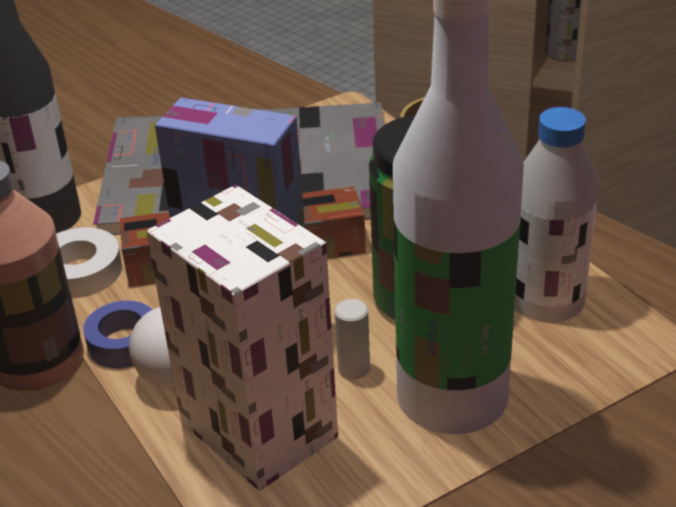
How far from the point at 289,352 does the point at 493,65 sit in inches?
54.50

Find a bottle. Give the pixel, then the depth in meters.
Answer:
(556, 220), 0.775 meters

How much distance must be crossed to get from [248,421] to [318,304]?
0.08m

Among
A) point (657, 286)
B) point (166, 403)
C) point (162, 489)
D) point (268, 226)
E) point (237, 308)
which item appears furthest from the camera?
point (657, 286)

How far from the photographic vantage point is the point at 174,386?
2.543 feet

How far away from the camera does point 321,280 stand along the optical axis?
2.179ft

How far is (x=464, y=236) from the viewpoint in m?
0.65

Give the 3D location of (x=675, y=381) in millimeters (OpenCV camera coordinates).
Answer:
(231, 88, 780)

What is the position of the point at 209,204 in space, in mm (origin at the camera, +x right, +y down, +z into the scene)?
(-77, -29, 686)

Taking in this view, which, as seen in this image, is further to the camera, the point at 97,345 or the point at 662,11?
the point at 662,11

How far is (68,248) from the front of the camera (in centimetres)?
90.6

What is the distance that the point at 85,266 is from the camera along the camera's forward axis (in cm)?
87.7

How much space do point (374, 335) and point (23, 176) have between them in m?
0.31

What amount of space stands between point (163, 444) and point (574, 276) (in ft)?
1.01

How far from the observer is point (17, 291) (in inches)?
29.37

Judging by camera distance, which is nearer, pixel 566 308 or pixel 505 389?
pixel 505 389

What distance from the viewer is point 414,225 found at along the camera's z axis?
0.66 metres

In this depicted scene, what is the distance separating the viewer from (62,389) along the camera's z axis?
801 mm
